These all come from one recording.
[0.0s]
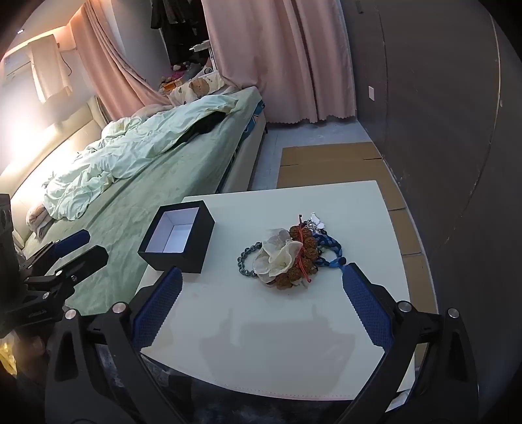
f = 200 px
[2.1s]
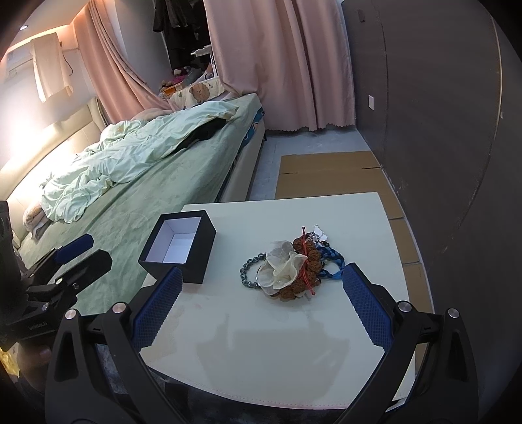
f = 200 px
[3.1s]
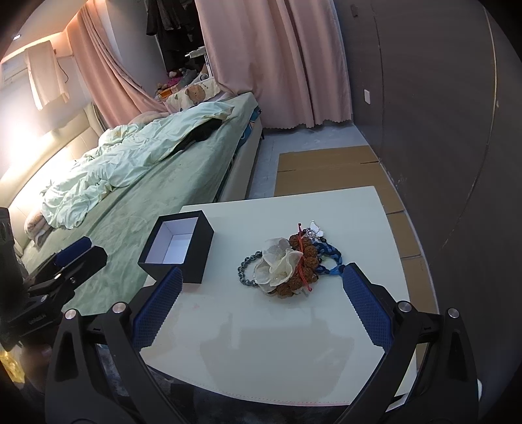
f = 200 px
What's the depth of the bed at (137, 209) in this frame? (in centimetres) 54.1
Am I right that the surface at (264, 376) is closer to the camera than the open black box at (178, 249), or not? yes
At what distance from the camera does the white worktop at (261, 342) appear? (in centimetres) 21.6
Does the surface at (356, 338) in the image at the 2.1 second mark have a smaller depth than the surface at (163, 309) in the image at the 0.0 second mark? no
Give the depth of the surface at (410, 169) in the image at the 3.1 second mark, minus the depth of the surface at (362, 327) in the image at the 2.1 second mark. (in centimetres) 50.6
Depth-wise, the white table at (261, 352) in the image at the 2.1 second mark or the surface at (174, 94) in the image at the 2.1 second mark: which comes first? white table at (261, 352) in the image at the 2.1 second mark
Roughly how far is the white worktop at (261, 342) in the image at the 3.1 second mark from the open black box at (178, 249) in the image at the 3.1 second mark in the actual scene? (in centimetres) 24.2
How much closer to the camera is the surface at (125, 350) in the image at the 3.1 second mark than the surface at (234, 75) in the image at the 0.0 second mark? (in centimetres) 126.0
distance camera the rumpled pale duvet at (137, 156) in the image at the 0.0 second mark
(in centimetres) 73.6
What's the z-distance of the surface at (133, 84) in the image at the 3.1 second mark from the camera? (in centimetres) 141.0
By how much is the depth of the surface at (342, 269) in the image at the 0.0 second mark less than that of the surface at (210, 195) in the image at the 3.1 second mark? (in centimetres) 40.6
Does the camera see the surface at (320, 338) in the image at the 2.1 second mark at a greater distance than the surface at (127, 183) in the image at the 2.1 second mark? no
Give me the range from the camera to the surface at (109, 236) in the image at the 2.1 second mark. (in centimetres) 45.0
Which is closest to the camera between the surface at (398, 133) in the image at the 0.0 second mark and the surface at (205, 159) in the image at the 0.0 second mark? surface at (205, 159) in the image at the 0.0 second mark
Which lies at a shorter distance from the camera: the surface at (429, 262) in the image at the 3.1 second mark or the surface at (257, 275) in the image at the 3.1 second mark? surface at (257, 275) in the image at the 3.1 second mark
